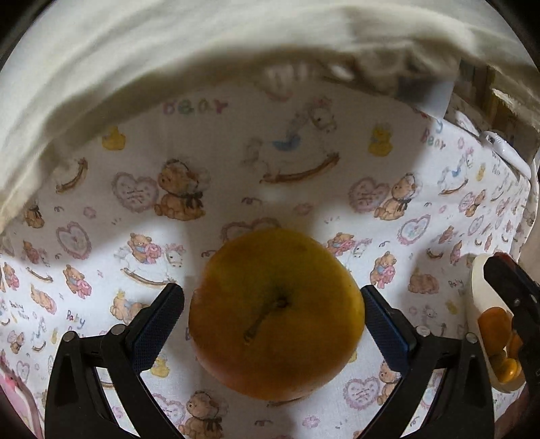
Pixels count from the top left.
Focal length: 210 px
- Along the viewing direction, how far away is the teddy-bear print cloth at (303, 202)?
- About 0.111 metres.
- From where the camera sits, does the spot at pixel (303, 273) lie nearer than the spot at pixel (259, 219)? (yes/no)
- Yes.
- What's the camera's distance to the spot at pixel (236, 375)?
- About 0.066 metres.
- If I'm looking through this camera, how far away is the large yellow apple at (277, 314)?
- About 0.076 metres.
